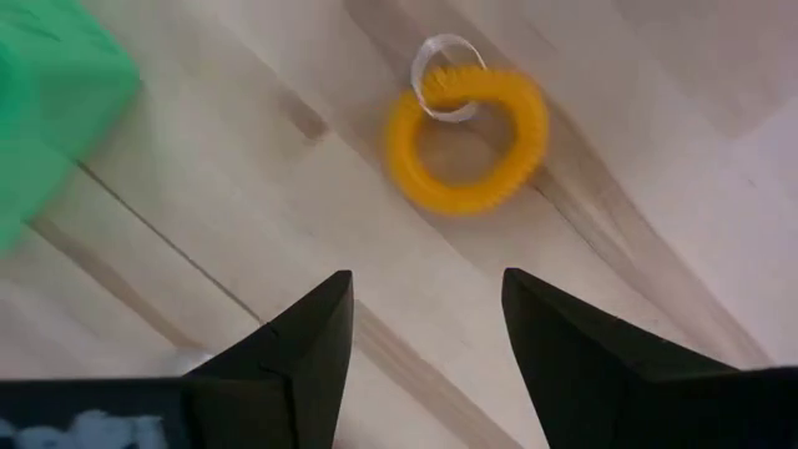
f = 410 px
Where, left or right, would the green tray located at column 67, row 70 be in a left-right mirrored copy of the picture? Right.
Which direction of camera yaw, left or right, would take the green tray located at column 67, row 70 farther from the middle of the image? Right.
